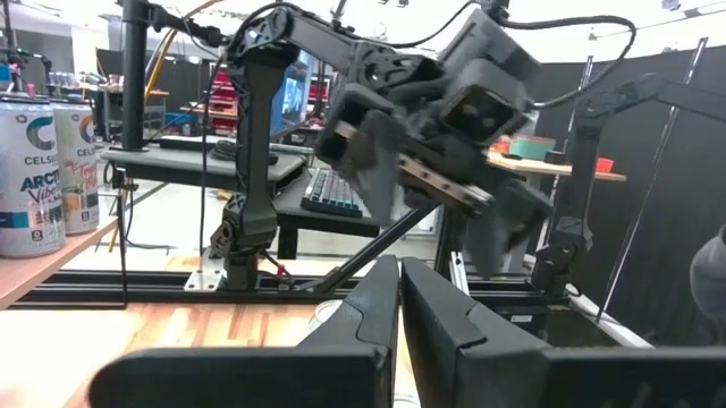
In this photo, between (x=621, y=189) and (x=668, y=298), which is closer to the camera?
(x=668, y=298)

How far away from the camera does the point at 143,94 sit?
0.964 meters

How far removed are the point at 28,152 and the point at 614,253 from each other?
2.845 meters

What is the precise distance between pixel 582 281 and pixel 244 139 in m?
2.749

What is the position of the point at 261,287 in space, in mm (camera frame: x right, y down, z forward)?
(-183, 140, 641)

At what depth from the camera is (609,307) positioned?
7.860ft

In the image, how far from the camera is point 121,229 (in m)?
0.534

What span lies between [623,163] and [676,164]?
1.002ft

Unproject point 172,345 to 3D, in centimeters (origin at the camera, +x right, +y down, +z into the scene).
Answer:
(-25.8, 18.4, 48.6)

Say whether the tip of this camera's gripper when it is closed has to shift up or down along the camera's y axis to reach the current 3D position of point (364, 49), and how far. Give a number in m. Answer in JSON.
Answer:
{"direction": "up", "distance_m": 0.179}

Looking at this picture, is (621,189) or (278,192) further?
(621,189)

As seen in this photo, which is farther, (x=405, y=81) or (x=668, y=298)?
(x=668, y=298)

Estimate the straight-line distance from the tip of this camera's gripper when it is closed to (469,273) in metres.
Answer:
0.729

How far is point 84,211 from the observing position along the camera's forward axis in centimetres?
43.3

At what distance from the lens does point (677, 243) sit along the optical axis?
2052 mm

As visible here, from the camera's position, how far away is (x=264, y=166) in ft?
1.911

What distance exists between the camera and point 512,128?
0.271 meters

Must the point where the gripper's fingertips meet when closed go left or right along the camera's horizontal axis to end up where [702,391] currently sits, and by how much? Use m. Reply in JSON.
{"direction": "right", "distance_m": 0.023}

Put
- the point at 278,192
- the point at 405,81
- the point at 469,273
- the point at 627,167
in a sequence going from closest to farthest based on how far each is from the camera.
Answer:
the point at 405,81, the point at 469,273, the point at 278,192, the point at 627,167

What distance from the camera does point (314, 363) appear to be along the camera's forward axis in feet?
0.112

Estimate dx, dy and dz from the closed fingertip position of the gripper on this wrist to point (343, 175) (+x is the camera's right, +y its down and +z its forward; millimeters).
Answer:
(-27, -43, 161)

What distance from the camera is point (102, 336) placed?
487 millimetres

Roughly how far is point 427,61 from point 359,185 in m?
0.150

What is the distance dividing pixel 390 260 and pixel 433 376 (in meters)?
0.036

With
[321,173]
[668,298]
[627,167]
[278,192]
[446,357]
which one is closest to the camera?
[446,357]

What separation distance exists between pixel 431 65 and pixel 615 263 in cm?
262.5

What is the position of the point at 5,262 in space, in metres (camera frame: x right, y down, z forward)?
(-0.352, 0.054, 0.354)
